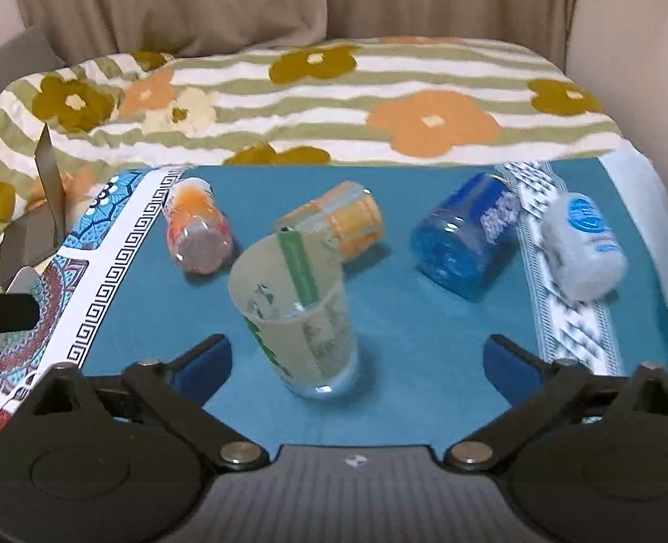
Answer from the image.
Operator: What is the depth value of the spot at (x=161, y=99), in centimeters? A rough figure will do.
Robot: 108 centimeters
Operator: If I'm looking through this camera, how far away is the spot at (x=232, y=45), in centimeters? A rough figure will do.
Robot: 132 centimeters
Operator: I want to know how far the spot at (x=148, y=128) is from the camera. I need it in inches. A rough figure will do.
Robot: 38 inches
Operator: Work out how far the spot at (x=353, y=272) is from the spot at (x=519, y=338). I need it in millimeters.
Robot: 151 millimeters
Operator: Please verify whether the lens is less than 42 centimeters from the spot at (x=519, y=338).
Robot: yes
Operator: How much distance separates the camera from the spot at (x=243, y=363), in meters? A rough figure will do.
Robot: 0.30 meters
